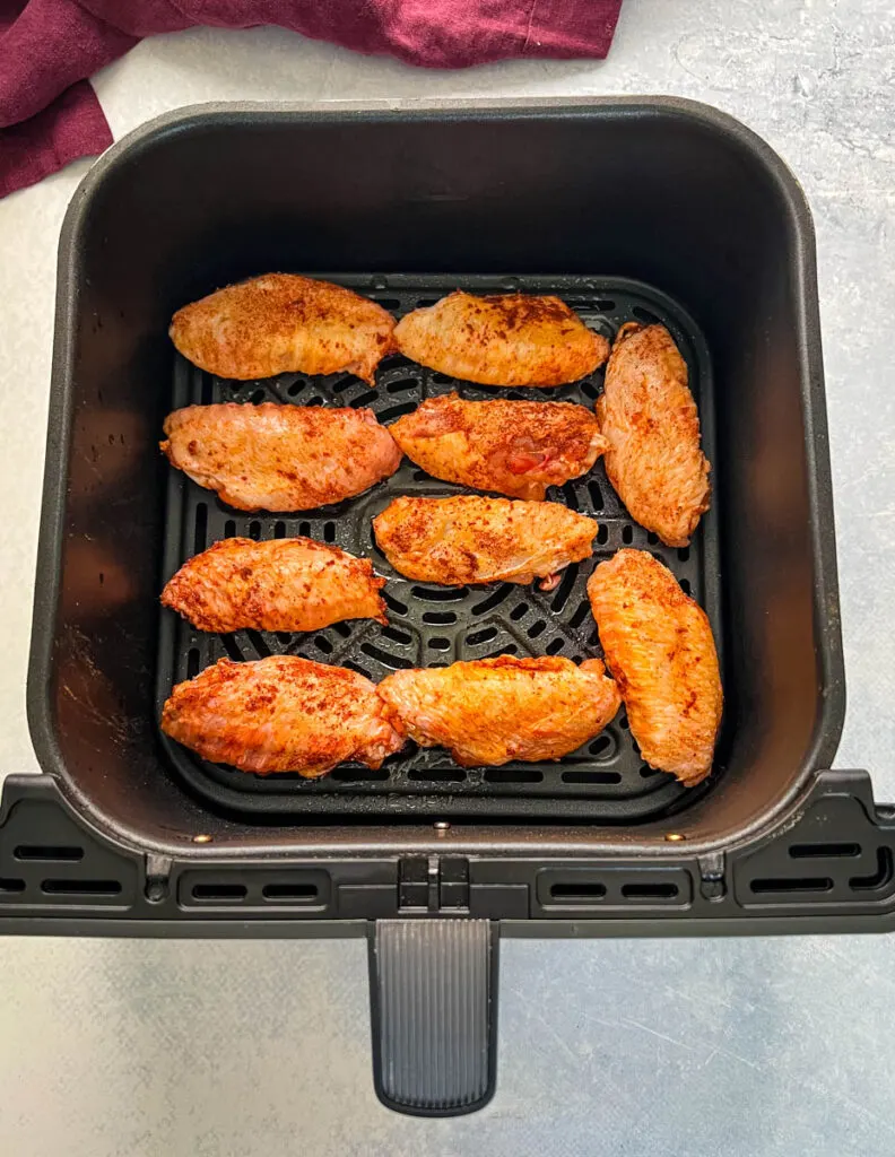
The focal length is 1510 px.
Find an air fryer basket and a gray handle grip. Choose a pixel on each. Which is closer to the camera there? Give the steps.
Air fryer basket: pixel (424, 820), depth ≈ 52.8 cm
Gray handle grip: pixel (434, 1015), depth ≈ 44.6 cm
Depths: 44.6 < 52.8
Closer: gray handle grip
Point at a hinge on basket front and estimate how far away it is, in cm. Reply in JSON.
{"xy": [433, 884], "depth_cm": 45.1}
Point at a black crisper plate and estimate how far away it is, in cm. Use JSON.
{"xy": [439, 608], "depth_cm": 55.6}
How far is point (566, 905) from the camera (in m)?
0.45
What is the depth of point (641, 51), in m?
0.60
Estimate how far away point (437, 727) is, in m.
0.53
